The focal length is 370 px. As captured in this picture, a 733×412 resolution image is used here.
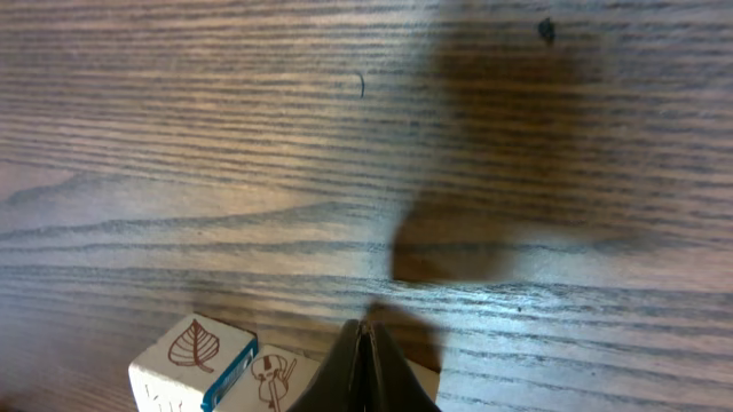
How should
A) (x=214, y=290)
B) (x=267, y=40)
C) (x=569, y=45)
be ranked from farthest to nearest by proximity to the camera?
(x=214, y=290), (x=267, y=40), (x=569, y=45)

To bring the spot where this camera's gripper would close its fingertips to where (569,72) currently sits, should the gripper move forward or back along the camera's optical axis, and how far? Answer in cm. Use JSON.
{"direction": "back", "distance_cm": 2.0}

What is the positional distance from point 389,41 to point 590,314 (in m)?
0.08

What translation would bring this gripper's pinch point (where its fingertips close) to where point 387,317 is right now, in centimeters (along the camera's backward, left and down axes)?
(-2.0, -0.8, 0.0)

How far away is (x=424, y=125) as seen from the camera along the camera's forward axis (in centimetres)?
8.9

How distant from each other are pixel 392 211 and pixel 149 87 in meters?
0.08

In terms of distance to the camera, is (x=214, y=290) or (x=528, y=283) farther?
(x=214, y=290)

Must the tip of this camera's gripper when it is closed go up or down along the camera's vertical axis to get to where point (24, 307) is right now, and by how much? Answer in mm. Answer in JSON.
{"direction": "down", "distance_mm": 20}

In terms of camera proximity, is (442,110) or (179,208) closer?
(442,110)

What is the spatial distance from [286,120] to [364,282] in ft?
0.17

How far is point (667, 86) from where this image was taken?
71 millimetres

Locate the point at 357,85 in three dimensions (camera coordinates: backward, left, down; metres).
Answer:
(-0.091, 0.001, -0.029)

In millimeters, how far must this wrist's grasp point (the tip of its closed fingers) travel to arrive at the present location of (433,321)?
26

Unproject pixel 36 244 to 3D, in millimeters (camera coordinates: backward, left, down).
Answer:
(-168, 149, 18)

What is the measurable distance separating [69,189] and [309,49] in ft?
0.39

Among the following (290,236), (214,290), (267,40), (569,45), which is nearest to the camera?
(569,45)

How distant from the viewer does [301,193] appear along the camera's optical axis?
109 mm

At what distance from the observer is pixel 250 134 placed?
10.7cm

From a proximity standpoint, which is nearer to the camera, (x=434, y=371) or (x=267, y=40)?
(x=267, y=40)

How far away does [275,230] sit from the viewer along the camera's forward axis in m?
0.12

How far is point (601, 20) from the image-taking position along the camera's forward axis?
7.0cm

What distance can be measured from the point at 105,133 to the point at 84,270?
0.242 ft

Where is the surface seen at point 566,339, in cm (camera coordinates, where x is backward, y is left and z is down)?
(-9.8, -5.4, 3.6)

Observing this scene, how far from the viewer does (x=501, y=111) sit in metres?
0.08

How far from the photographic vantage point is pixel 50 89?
0.416ft

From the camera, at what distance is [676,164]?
0.07 metres
